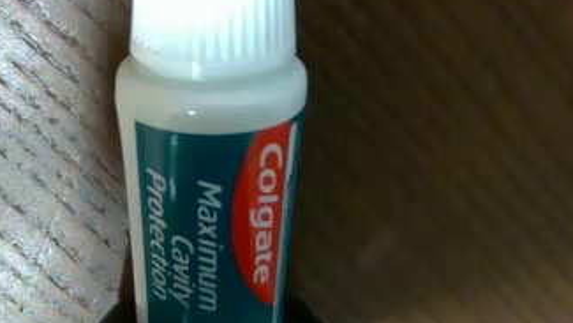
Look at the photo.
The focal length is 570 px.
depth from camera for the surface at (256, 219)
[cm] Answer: 7.0 cm
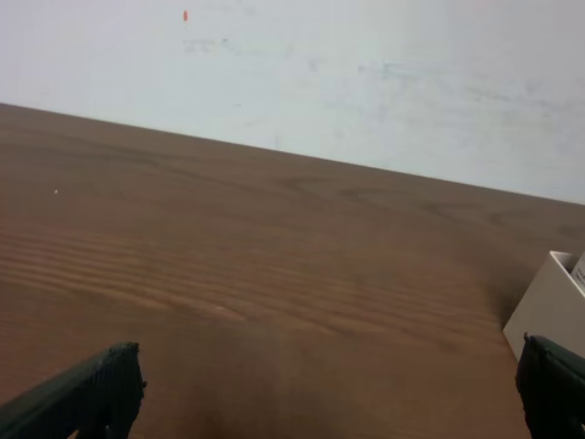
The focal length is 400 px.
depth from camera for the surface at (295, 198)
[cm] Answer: 49.8 cm
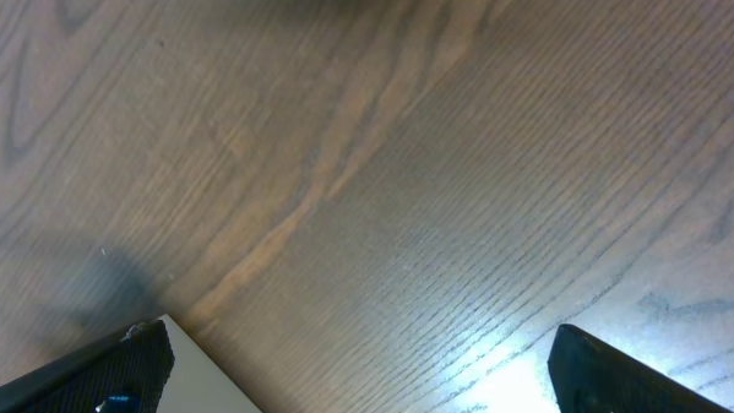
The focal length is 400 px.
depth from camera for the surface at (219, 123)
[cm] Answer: 29.3 cm
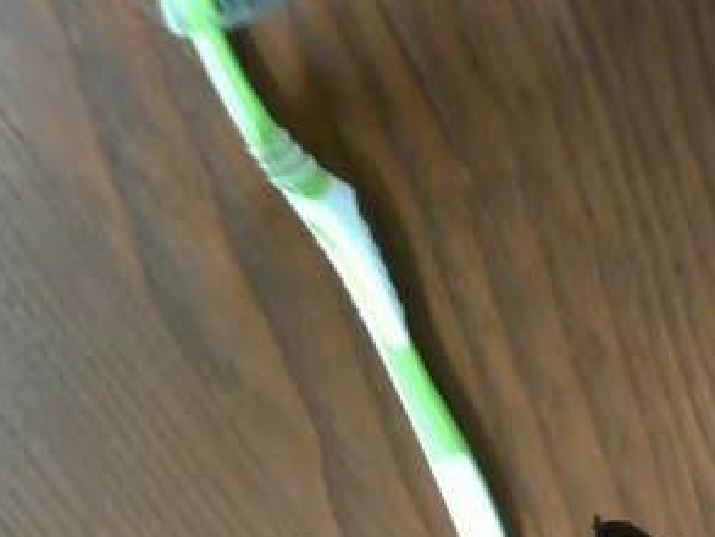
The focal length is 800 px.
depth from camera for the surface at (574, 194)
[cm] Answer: 17.8 cm
